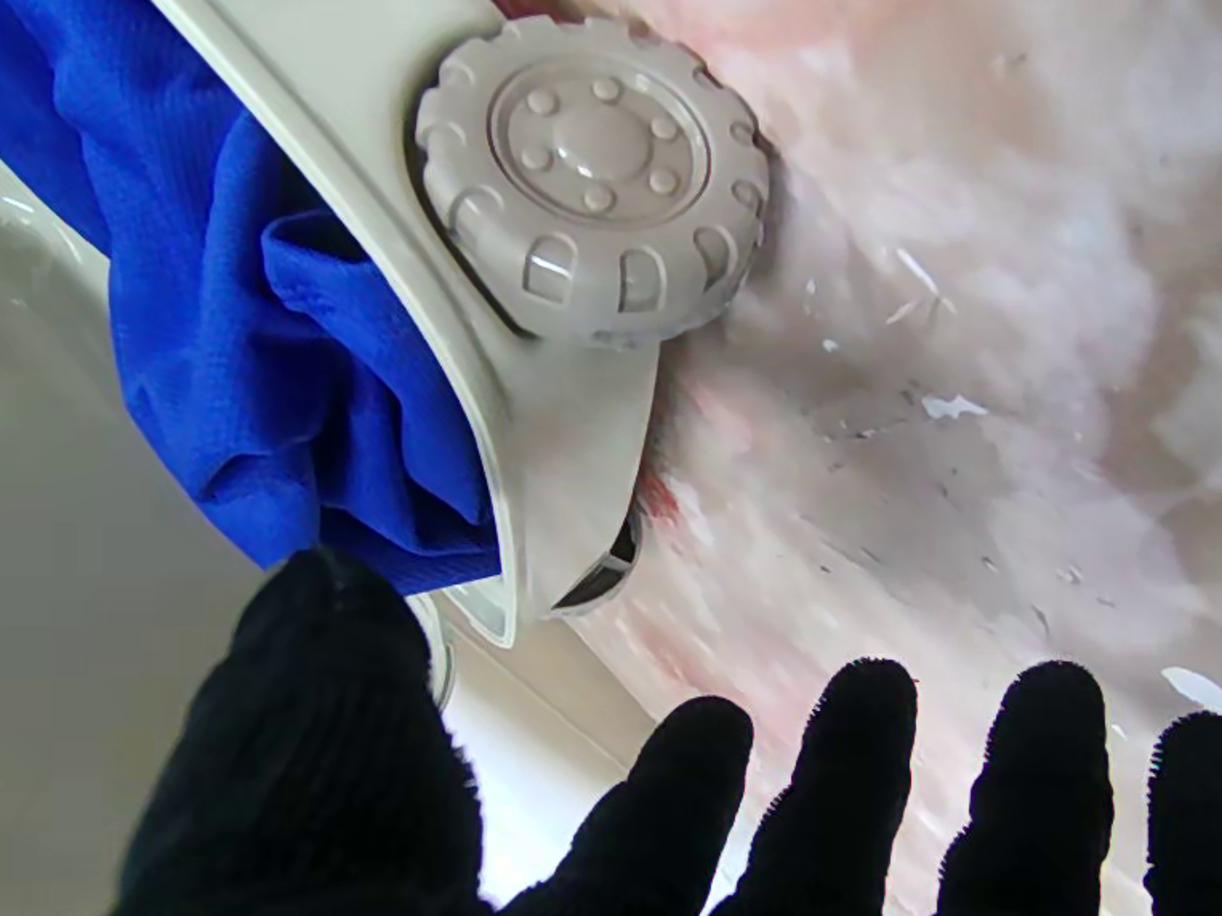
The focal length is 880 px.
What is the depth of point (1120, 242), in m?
0.12
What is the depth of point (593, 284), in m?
0.13
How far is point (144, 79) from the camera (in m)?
0.18
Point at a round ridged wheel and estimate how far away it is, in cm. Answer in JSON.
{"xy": [598, 178], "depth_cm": 13.9}
